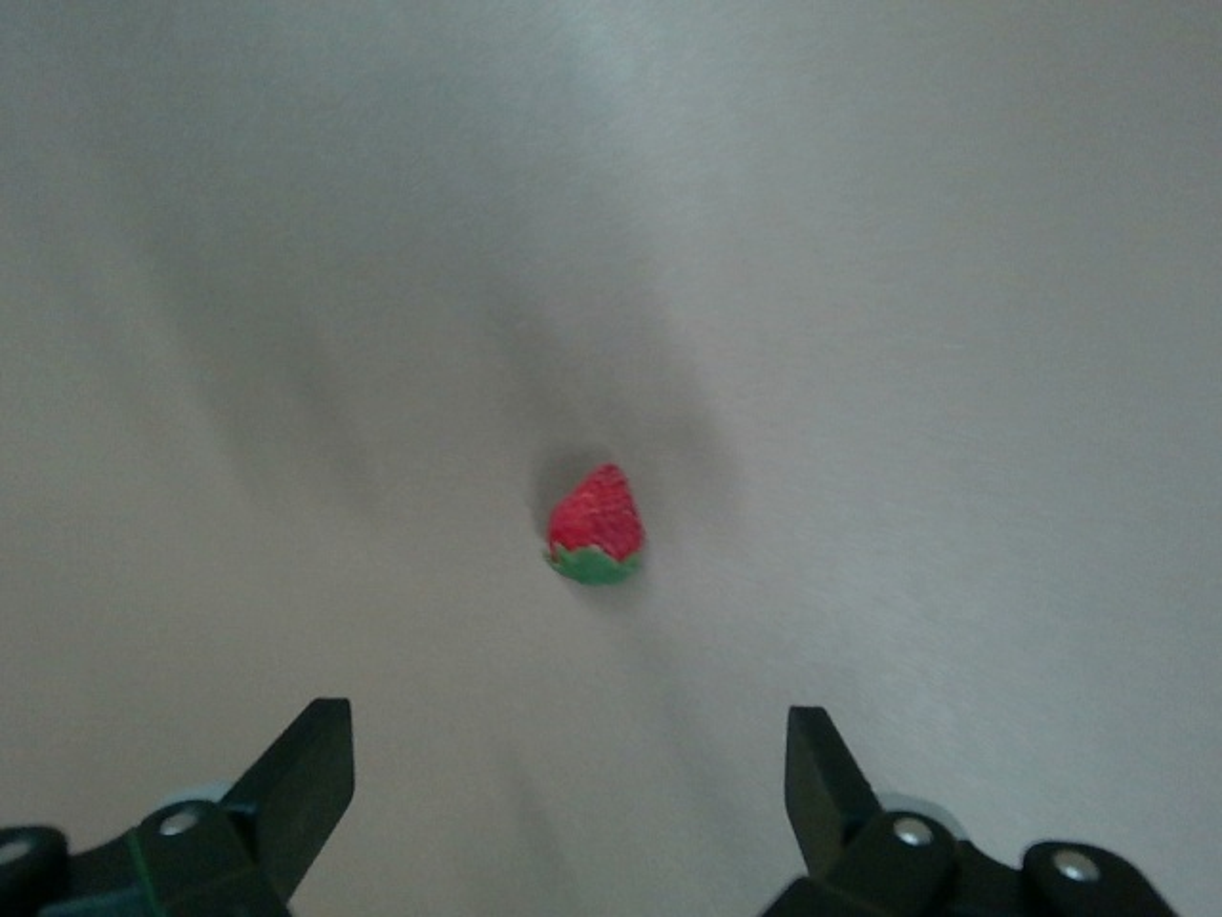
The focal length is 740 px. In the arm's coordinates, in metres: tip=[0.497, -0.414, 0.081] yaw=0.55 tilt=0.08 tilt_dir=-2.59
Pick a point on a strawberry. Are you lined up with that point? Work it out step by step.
Strawberry: at (596, 524)
Spot straight below the gripper: (606, 631)
Offset right in the picture ≈ 0.000 m
Offset up in the picture ≈ 0.040 m
Picture right, in the arm's axes = (cos(yaw), sin(yaw)) = (cos(0.55), sin(0.55)) = (0.853, 0.523)
Picture up, in the arm's axes = (-sin(yaw), cos(yaw)) = (-0.523, 0.853)
Move = offset right × picture right + offset up × picture up = 0.000 × (0.853, 0.523) + 0.040 × (-0.523, 0.853) = (-0.021, 0.034) m
Target = tip + move = (0.497, -0.414) + (-0.021, 0.034) = (0.476, -0.380) m
Length of the move = √((-0.021)² + 0.034²) = 0.040 m
Lined up (within 0.02 m)? 0.040 ≥ 0.02, so no
